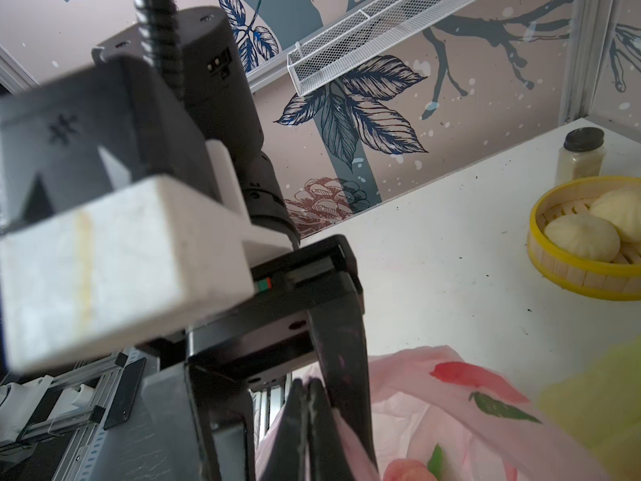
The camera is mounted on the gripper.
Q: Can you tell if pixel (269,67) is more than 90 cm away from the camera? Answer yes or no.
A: no
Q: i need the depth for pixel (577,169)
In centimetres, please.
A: 45.3
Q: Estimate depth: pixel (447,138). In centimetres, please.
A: 67.6
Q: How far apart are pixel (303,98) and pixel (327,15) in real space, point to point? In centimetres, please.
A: 14.1
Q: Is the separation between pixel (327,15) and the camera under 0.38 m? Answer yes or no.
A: no
